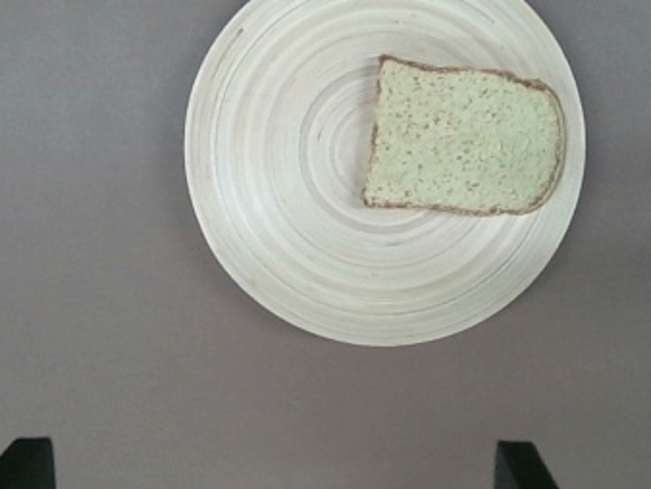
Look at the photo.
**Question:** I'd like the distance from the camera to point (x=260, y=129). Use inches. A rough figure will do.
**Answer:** 23

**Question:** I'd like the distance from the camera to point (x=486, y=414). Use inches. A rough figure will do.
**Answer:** 25

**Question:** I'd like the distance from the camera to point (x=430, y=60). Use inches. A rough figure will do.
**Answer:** 23

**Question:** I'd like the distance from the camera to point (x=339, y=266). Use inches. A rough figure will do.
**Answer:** 24

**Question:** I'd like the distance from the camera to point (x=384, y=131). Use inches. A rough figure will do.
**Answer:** 23

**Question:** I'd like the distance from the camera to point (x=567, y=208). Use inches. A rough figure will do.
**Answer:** 22

